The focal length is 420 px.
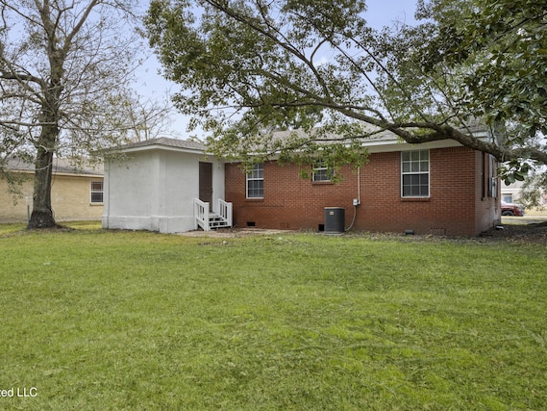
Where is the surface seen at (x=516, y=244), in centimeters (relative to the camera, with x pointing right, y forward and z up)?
(566, 988, -92)

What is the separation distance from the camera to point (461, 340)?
11.5 feet

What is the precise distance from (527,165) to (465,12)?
7579 millimetres

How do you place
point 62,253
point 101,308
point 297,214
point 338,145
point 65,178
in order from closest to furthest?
1. point 101,308
2. point 62,253
3. point 338,145
4. point 297,214
5. point 65,178

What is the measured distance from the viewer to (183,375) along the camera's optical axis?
277 cm

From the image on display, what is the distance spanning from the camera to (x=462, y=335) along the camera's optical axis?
361 cm

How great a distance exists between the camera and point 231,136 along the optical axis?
9653 millimetres

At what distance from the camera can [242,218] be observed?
16189 mm

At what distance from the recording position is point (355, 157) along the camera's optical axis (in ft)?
33.1

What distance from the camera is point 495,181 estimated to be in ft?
52.6

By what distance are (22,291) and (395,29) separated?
817 centimetres

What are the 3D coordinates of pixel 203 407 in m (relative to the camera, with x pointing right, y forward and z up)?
(-0.41, 2.40, -1.17)

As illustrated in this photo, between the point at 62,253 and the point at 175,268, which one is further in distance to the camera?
the point at 62,253

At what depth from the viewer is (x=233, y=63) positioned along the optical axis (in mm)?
8018

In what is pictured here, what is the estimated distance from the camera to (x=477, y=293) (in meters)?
5.12

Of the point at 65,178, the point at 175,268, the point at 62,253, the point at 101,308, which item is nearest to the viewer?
the point at 101,308

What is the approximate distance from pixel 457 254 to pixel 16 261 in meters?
8.32

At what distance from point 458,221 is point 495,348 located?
9.82 metres

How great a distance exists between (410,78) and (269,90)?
115 inches

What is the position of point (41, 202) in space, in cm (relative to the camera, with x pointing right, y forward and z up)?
(-858, 1513, 11)

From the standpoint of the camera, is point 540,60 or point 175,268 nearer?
point 540,60

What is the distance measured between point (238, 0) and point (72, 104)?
582 cm

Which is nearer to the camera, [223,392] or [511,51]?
[223,392]
